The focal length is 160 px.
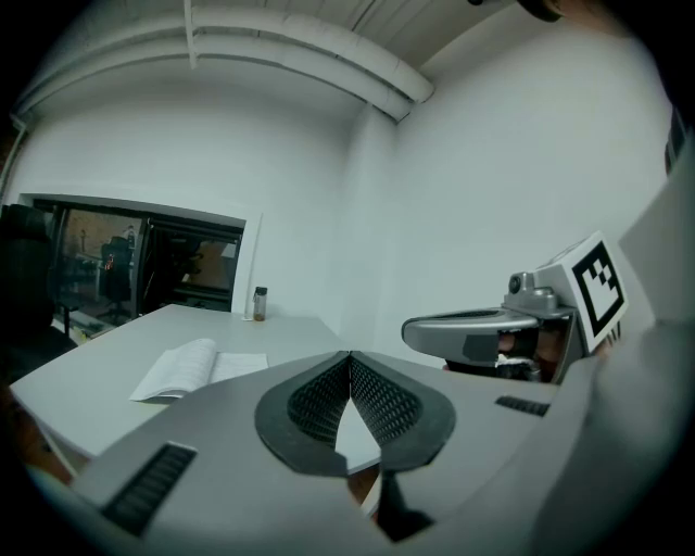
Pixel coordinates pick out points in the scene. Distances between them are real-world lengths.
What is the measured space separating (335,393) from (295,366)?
2.9 cm

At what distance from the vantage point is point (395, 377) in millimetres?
70

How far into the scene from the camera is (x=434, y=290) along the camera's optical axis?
0.666 metres

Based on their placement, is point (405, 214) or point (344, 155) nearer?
point (405, 214)

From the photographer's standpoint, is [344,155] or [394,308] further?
[344,155]

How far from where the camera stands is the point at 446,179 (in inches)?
25.79

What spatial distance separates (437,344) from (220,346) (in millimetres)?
674

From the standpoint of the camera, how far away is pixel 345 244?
0.963 metres

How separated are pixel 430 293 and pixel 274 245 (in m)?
0.981

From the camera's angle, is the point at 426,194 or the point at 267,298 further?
the point at 267,298

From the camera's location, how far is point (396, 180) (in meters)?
0.976

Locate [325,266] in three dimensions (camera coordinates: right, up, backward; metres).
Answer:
(-0.168, 0.066, -1.207)

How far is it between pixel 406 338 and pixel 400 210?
945 millimetres

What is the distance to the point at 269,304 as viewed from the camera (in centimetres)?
103.8

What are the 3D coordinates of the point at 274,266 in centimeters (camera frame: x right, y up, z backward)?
(-49.7, 6.0, -105.2)

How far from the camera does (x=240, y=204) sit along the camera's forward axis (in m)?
0.930

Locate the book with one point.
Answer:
[193,367]

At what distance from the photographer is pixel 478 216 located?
522 millimetres
